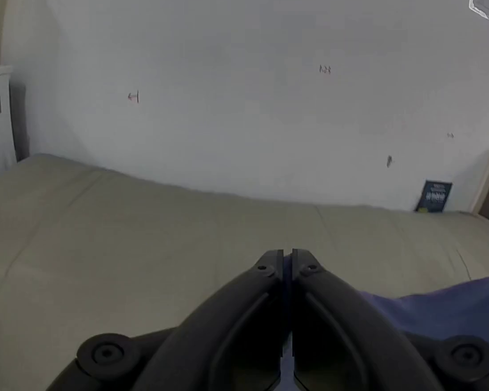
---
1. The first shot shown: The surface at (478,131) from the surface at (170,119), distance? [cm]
129.9 cm
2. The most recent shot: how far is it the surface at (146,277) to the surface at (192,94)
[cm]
59.0 cm
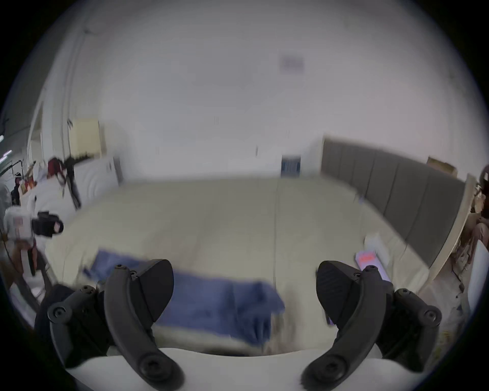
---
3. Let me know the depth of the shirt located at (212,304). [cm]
26.5 cm
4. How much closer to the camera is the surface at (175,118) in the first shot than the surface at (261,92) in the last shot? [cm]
17.8 cm
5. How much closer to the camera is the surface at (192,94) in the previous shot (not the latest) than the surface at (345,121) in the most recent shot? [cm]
24.7 cm
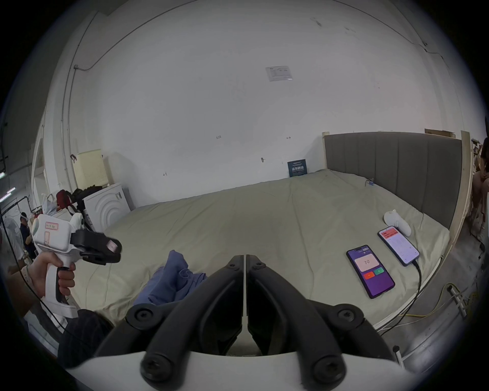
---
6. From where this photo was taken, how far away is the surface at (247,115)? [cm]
115.0 cm
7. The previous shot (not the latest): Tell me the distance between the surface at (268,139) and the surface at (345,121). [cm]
81.7 cm
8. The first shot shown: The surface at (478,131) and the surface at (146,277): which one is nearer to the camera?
The surface at (146,277)
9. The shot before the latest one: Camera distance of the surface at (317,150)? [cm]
119.2 cm
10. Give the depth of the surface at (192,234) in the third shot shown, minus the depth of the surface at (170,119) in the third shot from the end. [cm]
-24.4 cm
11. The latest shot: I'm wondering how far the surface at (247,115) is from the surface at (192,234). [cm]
106.8 cm
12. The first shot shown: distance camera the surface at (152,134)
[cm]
87.7 cm
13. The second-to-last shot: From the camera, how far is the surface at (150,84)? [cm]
96.5 cm
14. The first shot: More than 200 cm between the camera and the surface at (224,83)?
No
